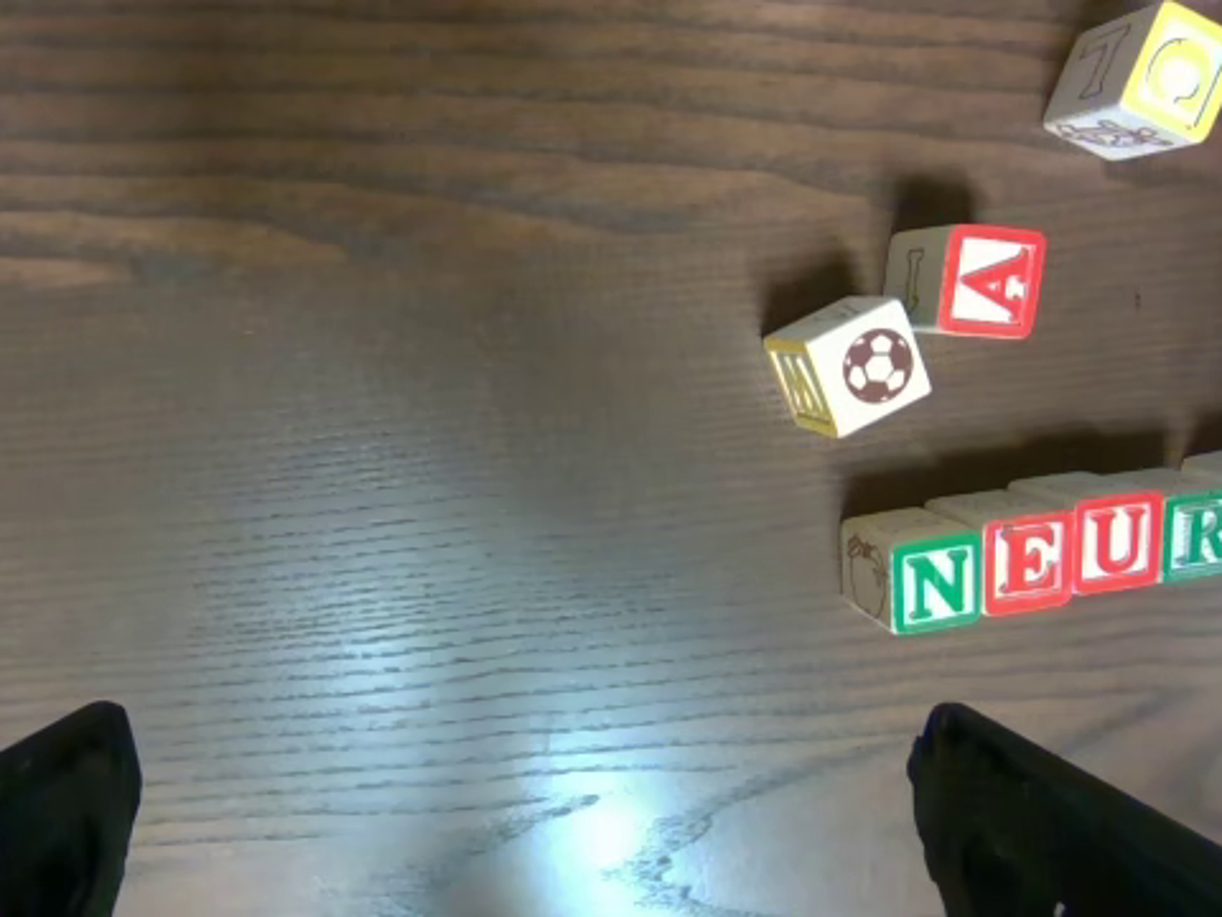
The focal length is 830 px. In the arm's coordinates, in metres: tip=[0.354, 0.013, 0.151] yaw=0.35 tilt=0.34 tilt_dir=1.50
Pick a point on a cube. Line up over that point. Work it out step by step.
Cube: pixel (1149, 77)
Where the gripper would land: (438, 494)
Gap right in the picture ≈ 0.195 m
Gap up in the picture ≈ 0.121 m
Picture right, in the arm's axes = (cos(yaw), sin(yaw)) = (cos(0.35), sin(0.35)) = (0.939, 0.343)
Picture up, in the arm's axes = (-sin(yaw), cos(yaw)) = (-0.343, 0.939)
Move = gap right * picture right + gap up * picture up = 0.195 * (0.939, 0.343) + 0.121 * (-0.343, 0.939) = (0.142, 0.181) m
Goal = tip + move = (0.354, 0.013) + (0.142, 0.181) = (0.496, 0.194) m
Distance to move = sqrt(0.142^2 + 0.181^2) = 0.230 m
Already lined up (within 0.02 m)? 0.230 >= 0.02, so no
